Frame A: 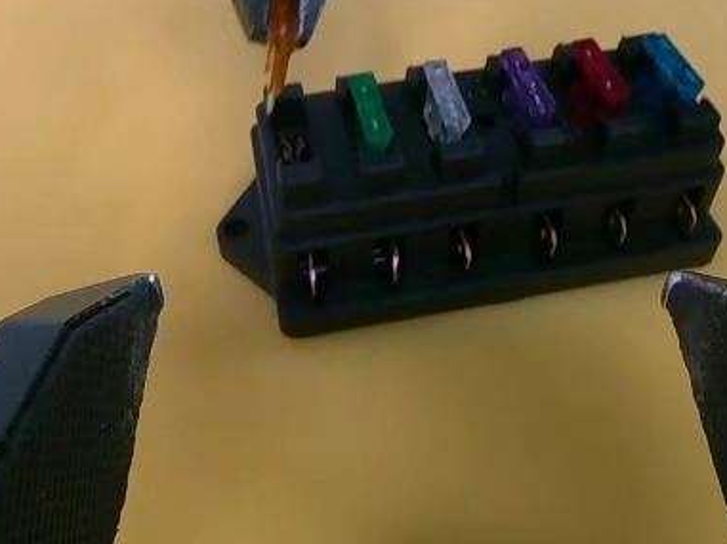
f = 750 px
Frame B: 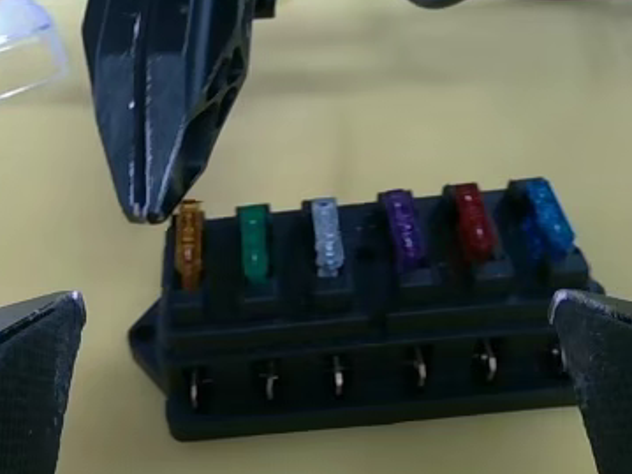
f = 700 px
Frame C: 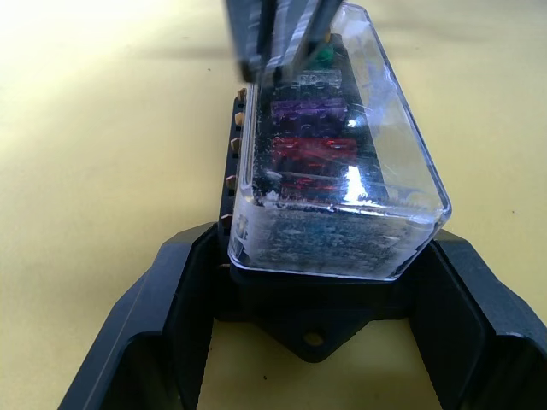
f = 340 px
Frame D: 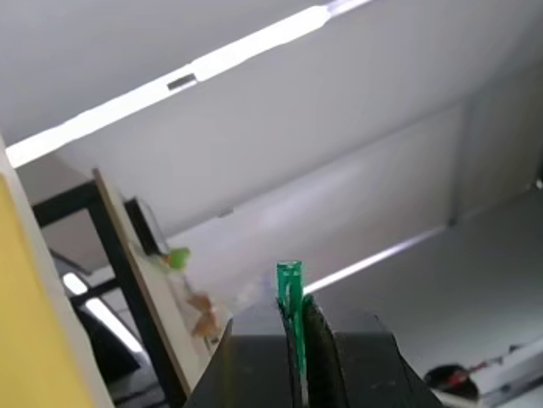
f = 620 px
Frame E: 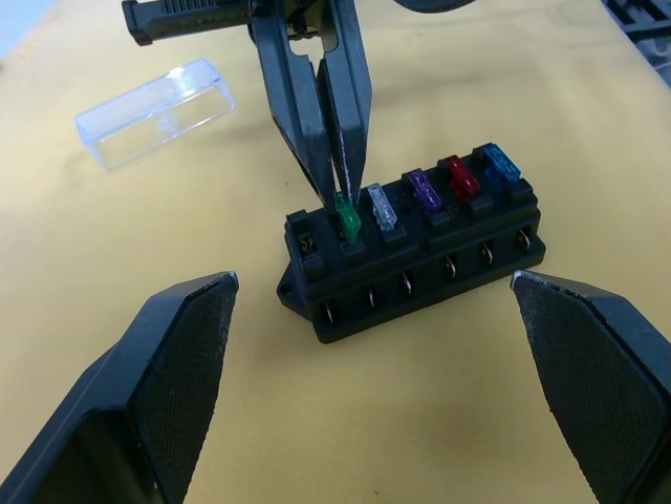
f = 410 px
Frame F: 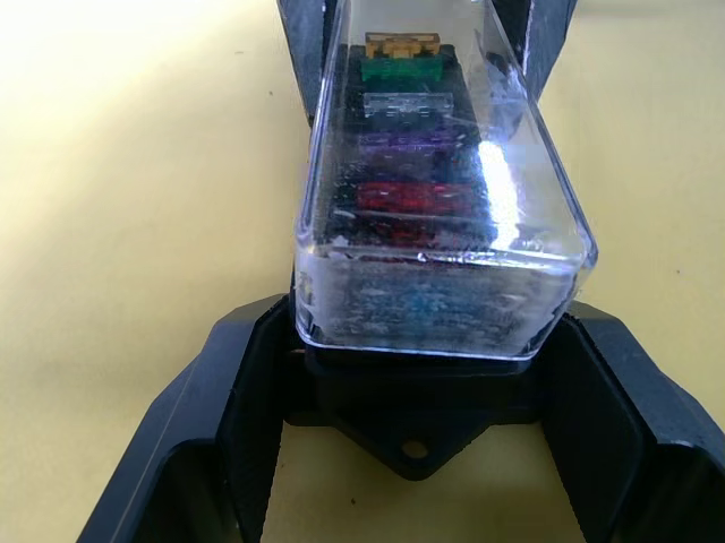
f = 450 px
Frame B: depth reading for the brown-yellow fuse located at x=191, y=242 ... 150 millimeters
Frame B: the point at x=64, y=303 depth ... 94 millimeters
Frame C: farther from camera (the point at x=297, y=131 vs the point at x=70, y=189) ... the point at x=70, y=189
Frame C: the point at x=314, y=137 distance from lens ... 78 millimeters
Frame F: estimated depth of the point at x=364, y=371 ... 74 millimeters
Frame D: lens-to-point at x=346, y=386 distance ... 67 millimeters
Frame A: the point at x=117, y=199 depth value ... 183 millimeters
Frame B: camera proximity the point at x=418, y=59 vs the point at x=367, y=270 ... the point at x=367, y=270
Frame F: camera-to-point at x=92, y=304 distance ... 119 millimeters
